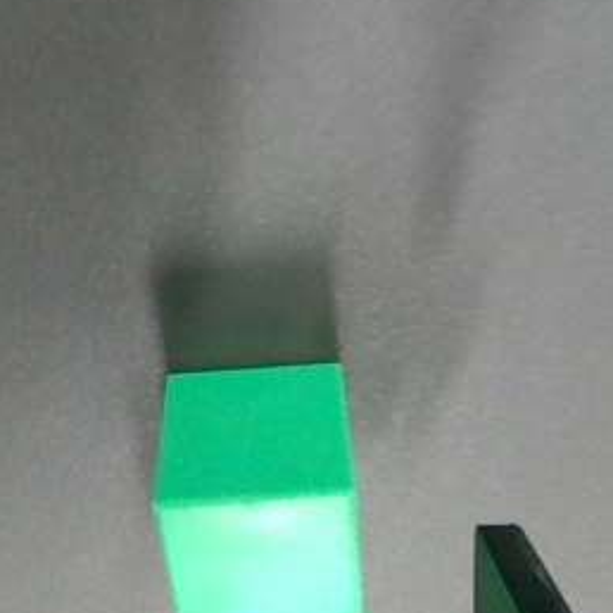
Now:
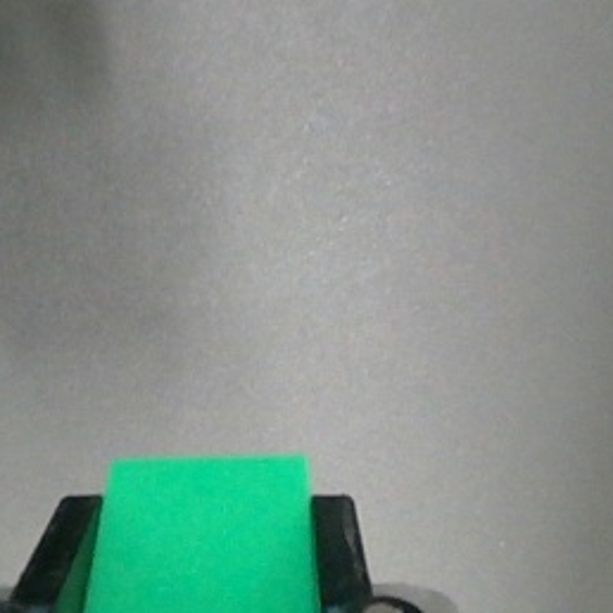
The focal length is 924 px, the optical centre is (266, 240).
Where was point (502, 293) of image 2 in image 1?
out of view
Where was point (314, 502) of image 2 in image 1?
on the gripper
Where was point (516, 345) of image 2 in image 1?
out of view
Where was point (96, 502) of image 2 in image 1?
on the gripper
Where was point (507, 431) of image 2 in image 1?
out of view
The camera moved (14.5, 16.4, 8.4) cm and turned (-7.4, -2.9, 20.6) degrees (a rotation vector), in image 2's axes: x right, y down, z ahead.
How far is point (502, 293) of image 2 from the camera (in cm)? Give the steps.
In image 1: out of view, so can't triangulate
Depth by eye ~ 28.2 cm
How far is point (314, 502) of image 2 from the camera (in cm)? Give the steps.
In image 1: it moves with the camera, so can't triangulate
Depth by eye ~ 15.3 cm
